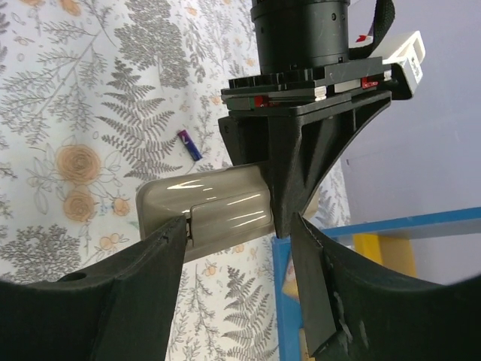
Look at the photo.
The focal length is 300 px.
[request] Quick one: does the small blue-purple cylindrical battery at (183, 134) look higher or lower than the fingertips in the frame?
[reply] higher
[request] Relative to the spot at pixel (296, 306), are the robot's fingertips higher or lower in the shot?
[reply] higher
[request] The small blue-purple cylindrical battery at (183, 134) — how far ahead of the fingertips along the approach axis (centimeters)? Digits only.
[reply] 20.4
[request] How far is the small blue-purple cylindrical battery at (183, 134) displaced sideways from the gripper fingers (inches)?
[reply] 2.8 left
